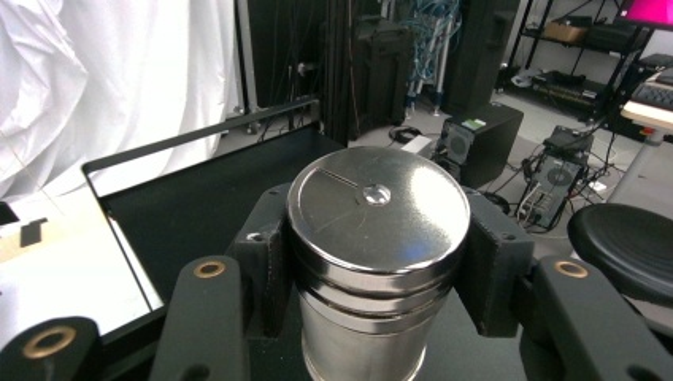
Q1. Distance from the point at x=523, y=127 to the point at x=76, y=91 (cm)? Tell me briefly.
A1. The real-world distance between the point at x=76, y=91 and the point at x=523, y=127 is approximately 243.1 cm.

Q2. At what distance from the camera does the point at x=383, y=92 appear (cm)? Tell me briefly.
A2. From where the picture was taken, the point at x=383, y=92 is about 197.1 cm away.

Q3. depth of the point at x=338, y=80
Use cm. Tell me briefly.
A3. In this image, the depth of the point at x=338, y=80 is roughly 140.8 cm.

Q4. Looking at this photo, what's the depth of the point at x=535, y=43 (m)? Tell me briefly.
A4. The distance from the camera to the point at x=535, y=43 is 2.713 m.

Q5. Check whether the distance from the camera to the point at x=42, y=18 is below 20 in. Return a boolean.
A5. false

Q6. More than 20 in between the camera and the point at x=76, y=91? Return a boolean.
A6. true

